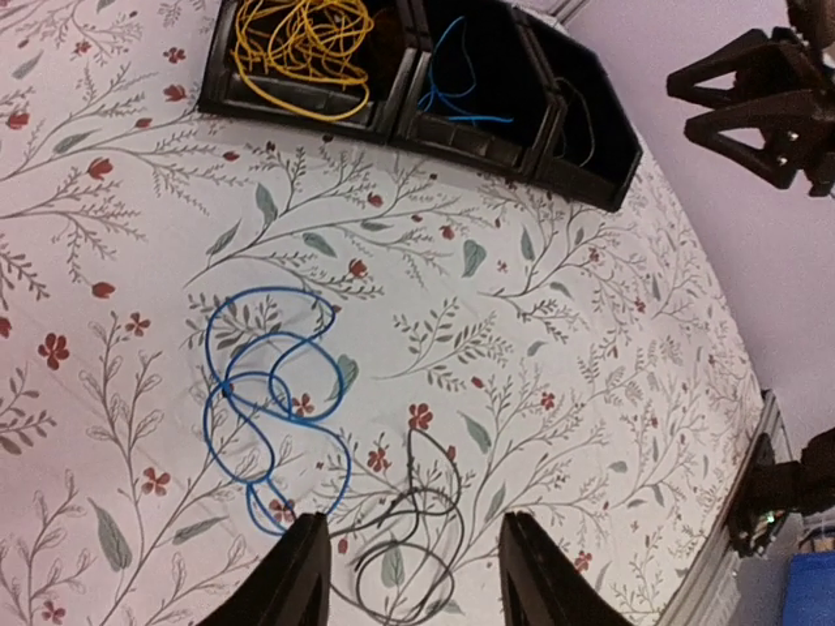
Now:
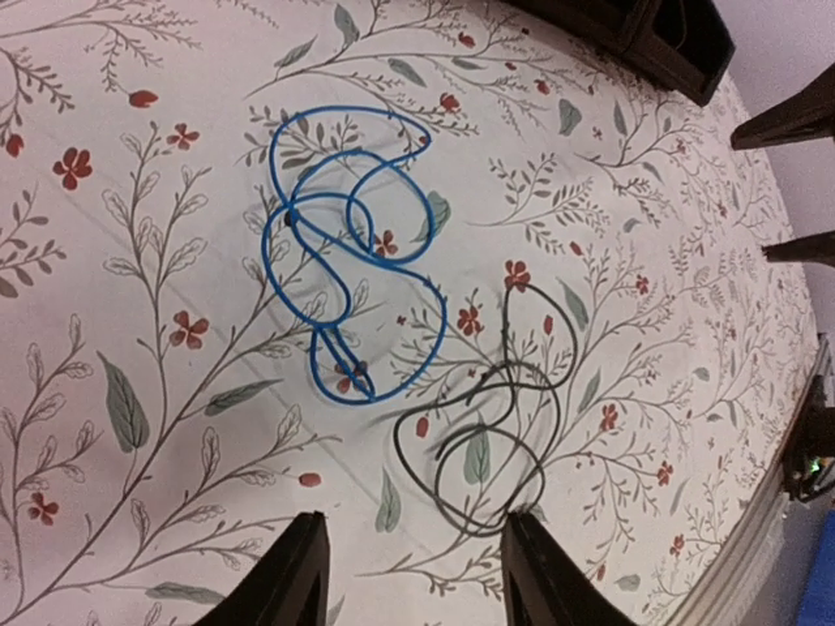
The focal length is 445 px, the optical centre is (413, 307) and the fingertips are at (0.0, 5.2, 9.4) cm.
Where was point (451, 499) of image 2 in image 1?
[372, 601]
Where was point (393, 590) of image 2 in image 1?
out of view
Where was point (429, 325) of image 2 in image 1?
[343, 467]
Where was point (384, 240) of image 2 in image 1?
[302, 402]
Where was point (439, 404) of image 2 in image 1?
[355, 528]
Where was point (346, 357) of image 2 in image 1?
[277, 498]
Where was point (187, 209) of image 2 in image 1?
[146, 387]
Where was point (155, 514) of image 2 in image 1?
[140, 616]
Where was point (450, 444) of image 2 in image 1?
[367, 558]
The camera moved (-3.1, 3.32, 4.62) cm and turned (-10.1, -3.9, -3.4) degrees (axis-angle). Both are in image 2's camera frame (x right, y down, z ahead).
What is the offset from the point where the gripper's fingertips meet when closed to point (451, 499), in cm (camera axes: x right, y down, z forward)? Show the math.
Match in image 1: (372, 601)
Lens distortion: too large to triangulate
Estimated depth: about 17.5 cm
Right of the camera: about 1.6 cm
Down from the camera: about 8.1 cm
Offset = (right, down, depth) - fingertips = (1.6, 8.1, 17.5) - (0.0, 5.2, 9.4) = (1.6, 2.9, 8.1) cm
Between the fingers? no
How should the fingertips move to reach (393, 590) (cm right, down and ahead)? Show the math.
Match in image 1: out of view, so can't triangulate
Estimated depth: about 15.7 cm
Right of the camera: about -0.8 cm
Down from the camera: about 11.6 cm
Offset = (right, down, depth) - fingertips = (-0.8, 11.6, 15.7) - (0.0, 5.2, 9.4) = (-0.8, 6.4, 6.3) cm
Between the fingers? no
